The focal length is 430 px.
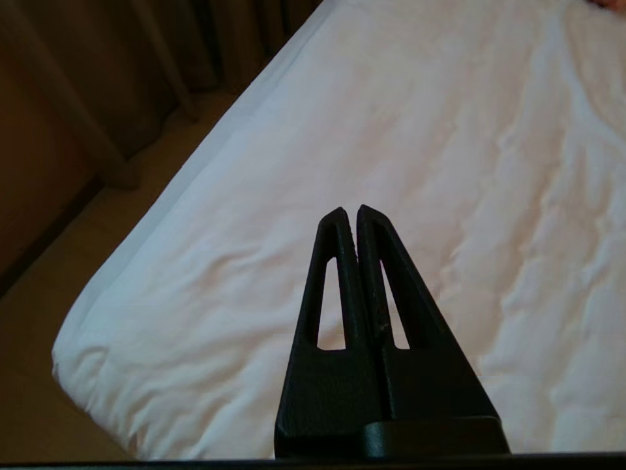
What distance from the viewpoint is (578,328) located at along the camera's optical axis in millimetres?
394

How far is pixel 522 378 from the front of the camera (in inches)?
14.79

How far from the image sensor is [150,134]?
1388 millimetres

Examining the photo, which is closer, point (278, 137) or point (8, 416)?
point (278, 137)

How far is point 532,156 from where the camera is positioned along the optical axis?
504mm

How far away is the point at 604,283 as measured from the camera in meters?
0.416

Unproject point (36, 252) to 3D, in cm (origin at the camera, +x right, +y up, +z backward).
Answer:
(-79.9, -5.0, -121.3)

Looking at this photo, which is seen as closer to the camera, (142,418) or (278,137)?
(142,418)

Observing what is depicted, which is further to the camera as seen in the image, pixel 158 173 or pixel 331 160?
pixel 158 173

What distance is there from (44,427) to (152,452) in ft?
2.971

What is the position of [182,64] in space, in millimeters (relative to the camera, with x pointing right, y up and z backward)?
(-427, 555, -1383)

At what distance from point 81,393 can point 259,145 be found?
344mm

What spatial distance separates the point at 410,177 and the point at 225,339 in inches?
10.92

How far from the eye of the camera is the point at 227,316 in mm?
424

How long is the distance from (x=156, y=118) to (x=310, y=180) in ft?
3.457

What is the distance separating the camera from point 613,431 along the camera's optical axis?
34.5 centimetres

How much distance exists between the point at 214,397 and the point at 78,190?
1.089m

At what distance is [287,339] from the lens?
16.08 inches

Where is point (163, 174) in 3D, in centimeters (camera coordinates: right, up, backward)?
(-49.8, 20.2, -141.3)

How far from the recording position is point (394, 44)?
635 mm

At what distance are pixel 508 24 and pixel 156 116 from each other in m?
1.098

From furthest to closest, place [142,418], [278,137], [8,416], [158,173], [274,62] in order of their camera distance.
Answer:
[158,173] → [8,416] → [274,62] → [278,137] → [142,418]

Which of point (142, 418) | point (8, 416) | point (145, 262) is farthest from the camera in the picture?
point (8, 416)
